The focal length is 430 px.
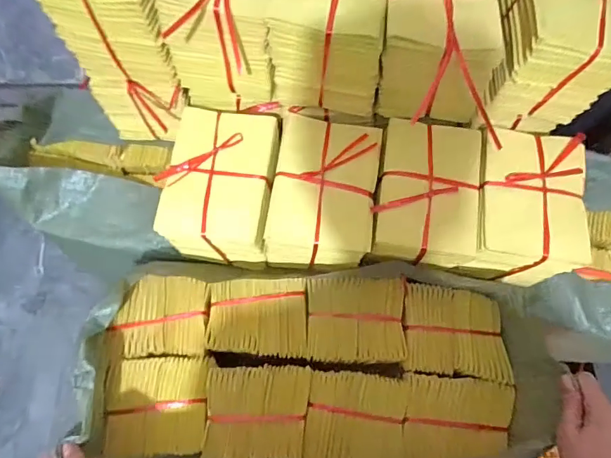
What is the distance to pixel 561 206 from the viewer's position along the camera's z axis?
48.6 cm

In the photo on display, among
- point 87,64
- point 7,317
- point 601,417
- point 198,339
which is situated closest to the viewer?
point 601,417

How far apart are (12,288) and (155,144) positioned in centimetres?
104.0

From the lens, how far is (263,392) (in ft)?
1.883

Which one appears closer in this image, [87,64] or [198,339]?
[87,64]

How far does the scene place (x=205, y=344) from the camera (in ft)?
1.930

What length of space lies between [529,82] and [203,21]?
14.34 inches

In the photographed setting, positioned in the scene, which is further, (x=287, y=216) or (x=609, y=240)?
(x=609, y=240)

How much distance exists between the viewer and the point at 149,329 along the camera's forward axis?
59.0cm

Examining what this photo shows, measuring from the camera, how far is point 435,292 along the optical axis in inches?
23.88

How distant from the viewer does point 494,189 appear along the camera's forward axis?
0.504 meters

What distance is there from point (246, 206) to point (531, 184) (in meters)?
0.337

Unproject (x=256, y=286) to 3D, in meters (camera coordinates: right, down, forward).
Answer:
(-0.070, 0.081, 0.612)

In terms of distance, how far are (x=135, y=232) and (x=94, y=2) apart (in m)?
0.310

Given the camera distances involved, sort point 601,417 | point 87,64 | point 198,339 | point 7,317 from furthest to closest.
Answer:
point 7,317, point 198,339, point 87,64, point 601,417

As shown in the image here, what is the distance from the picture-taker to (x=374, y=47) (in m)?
0.444

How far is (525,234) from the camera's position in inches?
19.35

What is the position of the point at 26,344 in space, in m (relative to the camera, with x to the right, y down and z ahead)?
(-0.864, 0.357, 1.342)

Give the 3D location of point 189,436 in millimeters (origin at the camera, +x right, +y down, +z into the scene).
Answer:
(-148, 265, 551)

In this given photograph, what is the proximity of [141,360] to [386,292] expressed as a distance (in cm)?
34.7

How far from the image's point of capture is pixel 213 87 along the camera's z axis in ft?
1.792

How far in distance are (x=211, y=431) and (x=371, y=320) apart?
0.831ft

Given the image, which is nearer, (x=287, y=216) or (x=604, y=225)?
(x=287, y=216)
